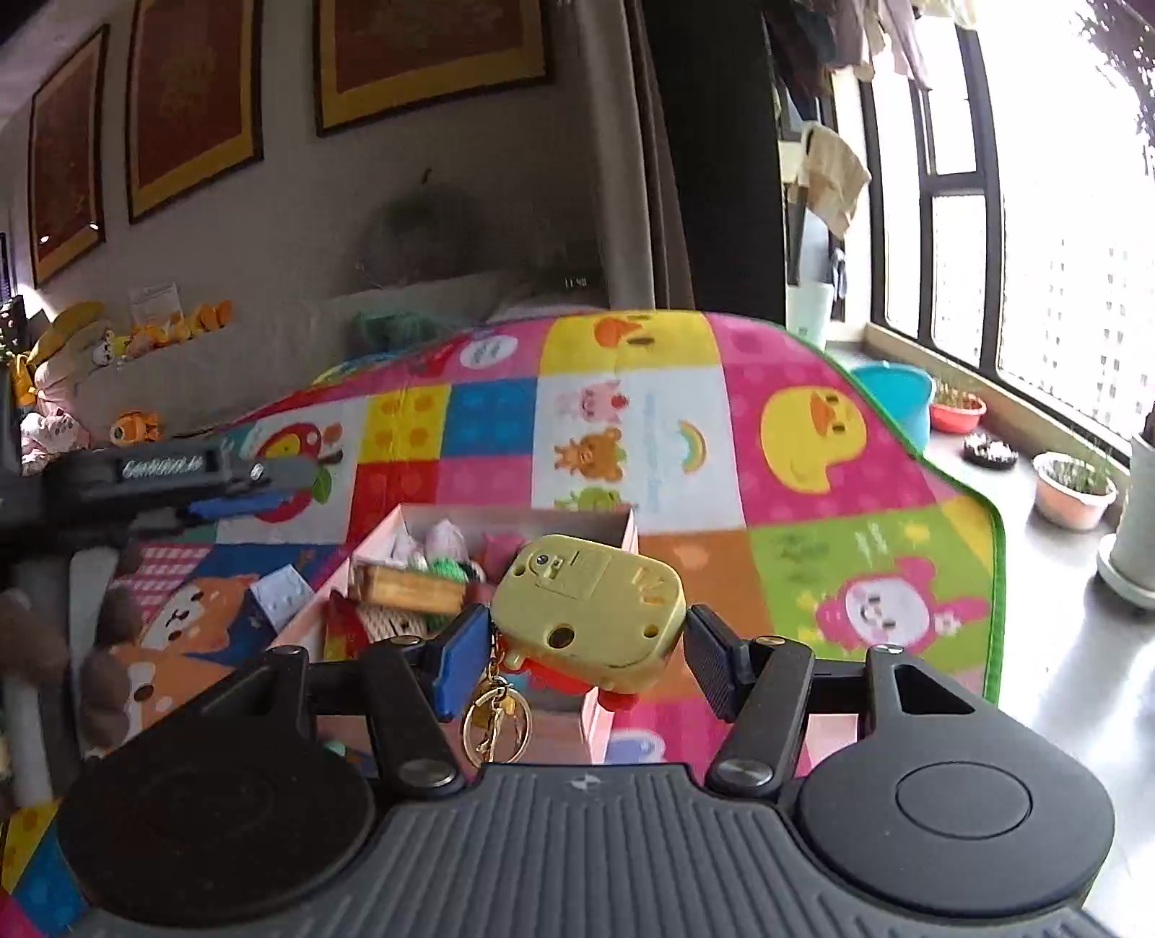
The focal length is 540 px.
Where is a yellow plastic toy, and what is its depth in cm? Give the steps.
Pixel: (591, 613)
Endpoints: (496, 591), (676, 645)
Apparent span = √((676 − 496)² + (645 − 591)²) = 188 px
Physical span ≈ 4.6 cm
Distance from the camera = focal length × physical span ÷ apparent span = 540 × 4.6 ÷ 188 = 13.2 cm
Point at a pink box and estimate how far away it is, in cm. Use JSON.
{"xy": [567, 734], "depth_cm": 23.1}
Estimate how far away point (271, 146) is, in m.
1.196
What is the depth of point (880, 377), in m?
1.121
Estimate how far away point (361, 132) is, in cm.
118.6
